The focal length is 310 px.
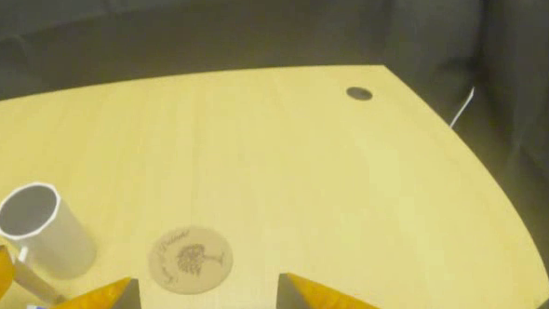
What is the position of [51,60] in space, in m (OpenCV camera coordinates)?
(-0.497, -0.248, 0.510)

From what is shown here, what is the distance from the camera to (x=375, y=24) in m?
0.622

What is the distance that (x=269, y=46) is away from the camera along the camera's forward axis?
62.4cm

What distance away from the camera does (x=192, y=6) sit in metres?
0.521

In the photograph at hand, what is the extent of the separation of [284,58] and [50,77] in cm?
56.3

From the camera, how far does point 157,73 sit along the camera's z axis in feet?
2.004

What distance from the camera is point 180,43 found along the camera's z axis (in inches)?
22.61

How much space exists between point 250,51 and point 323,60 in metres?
0.177

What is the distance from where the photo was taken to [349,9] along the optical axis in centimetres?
58.9

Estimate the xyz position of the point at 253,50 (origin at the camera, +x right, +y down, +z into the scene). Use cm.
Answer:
(-3.8, -26.0, 62.5)

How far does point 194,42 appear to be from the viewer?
1.904ft

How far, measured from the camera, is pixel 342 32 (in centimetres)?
62.7

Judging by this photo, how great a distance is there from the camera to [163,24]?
1.751 feet

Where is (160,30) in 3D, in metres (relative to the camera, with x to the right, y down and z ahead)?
(-0.226, -0.298, 0.541)

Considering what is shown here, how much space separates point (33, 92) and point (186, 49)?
423 millimetres

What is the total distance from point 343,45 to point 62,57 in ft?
2.148
